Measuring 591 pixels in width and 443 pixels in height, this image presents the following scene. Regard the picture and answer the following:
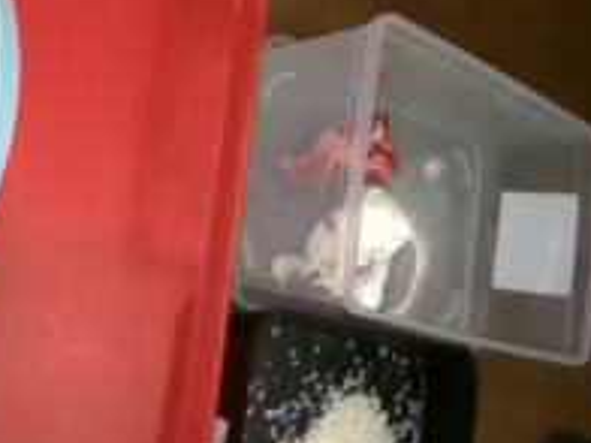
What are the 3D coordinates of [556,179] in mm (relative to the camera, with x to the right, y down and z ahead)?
(199, -36, 849)

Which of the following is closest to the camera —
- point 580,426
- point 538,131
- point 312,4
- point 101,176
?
point 101,176

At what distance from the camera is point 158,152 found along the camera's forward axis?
1.964 feet

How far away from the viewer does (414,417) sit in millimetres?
817

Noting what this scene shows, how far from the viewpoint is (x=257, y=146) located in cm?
65.9

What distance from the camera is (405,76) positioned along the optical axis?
2.353 ft

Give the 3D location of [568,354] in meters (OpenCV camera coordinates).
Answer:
(0.195, 0.096, 0.810)

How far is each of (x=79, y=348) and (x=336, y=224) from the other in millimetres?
165

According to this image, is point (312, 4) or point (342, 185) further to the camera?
point (312, 4)

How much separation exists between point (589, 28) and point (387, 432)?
502mm

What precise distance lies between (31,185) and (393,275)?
0.332 metres

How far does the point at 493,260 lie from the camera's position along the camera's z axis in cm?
86.6

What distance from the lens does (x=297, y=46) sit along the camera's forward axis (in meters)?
0.645

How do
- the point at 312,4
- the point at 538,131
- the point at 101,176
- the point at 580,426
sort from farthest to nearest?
1. the point at 580,426
2. the point at 538,131
3. the point at 312,4
4. the point at 101,176

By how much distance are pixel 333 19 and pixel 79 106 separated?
255 mm

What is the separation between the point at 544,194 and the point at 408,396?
0.196 metres

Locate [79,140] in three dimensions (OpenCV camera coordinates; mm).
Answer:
(-123, -46, 549)

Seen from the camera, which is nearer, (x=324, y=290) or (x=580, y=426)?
(x=324, y=290)

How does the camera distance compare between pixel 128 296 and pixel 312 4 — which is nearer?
pixel 128 296

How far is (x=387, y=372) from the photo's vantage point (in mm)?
788

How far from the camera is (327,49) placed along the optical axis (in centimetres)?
62.4

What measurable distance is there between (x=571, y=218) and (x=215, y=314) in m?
0.341

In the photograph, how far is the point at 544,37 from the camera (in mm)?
994
